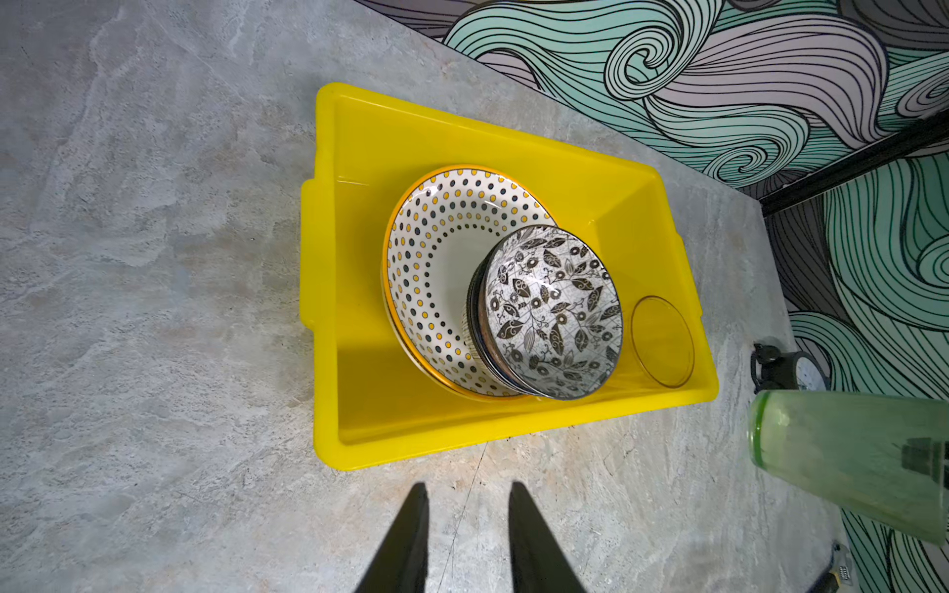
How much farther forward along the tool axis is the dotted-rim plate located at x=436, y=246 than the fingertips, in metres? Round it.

The dotted-rim plate located at x=436, y=246: 0.24 metres.

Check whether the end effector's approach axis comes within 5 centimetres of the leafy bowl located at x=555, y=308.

Nope

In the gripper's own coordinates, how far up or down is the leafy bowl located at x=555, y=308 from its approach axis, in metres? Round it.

Move the gripper 0.04 metres down.

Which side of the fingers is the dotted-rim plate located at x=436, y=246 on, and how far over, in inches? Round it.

1 inch to the left or so.

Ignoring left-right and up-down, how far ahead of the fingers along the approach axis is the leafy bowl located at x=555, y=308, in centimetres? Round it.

It's 19 centimetres.

